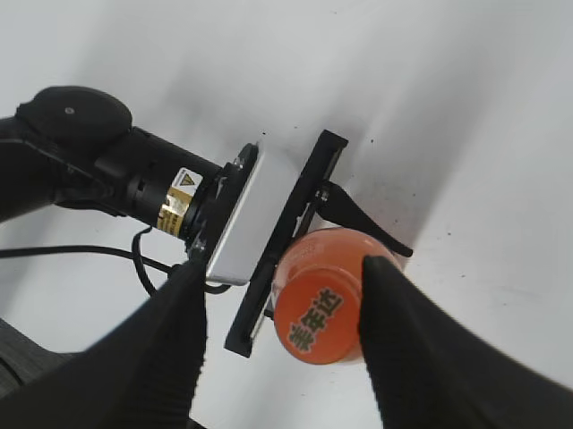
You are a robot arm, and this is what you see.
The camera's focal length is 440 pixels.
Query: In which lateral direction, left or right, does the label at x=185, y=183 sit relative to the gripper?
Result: left
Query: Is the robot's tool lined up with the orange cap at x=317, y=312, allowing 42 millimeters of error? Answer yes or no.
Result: yes
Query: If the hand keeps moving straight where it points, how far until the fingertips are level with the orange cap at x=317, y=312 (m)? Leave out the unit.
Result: 0.011
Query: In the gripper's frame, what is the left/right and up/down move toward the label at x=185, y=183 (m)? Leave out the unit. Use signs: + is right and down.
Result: -0.057, 0.029
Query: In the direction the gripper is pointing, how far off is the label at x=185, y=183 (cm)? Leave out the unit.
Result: 14.9
